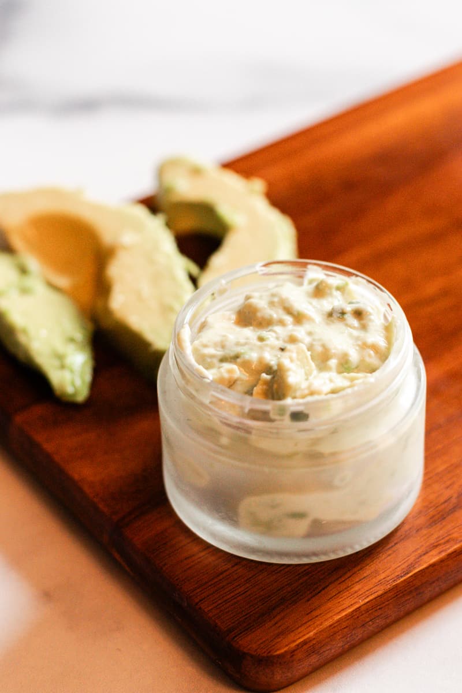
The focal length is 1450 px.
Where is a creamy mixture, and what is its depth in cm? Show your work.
Position in the image: (294, 339)
Endpoints: (190, 356), (390, 322)
Size in pixels = sqrt((390 - 190)**2 + (356 - 322)**2) = 203 px
Physical size ~ 5.3 cm
Distance = focal length * physical size / size in pixels = 1450 * 5.3 / 203 = 37.9 cm
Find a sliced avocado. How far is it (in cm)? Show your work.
Position in the image: (143, 295)
Endpoints: (139, 368), (155, 216)
Size in pixels = sqrt((155 - 139)**2 + (368 - 216)**2) = 153 px
Physical size ~ 4.9 cm
Distance = focal length * physical size / size in pixels = 1450 * 4.9 / 153 = 46.4 cm
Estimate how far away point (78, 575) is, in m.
0.405
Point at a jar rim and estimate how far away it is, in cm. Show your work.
Position in the image: (309, 402)
Endpoints: (172, 342), (409, 359)
Size in pixels = sqrt((409 - 172)**2 + (359 - 342)**2) = 238 px
Physical size ~ 6.1 cm
Distance = focal length * physical size / size in pixels = 1450 * 6.1 / 238 = 37.2 cm
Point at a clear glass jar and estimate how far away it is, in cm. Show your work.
Position in the image: (291, 443)
Endpoints: (160, 404), (420, 479)
Size in pixels = sqrt((420 - 160)**2 + (479 - 404)**2) = 271 px
Physical size ~ 7.1 cm
Distance = focal length * physical size / size in pixels = 1450 * 7.1 / 271 = 38.0 cm
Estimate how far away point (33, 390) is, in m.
0.453
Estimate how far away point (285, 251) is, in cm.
48.8
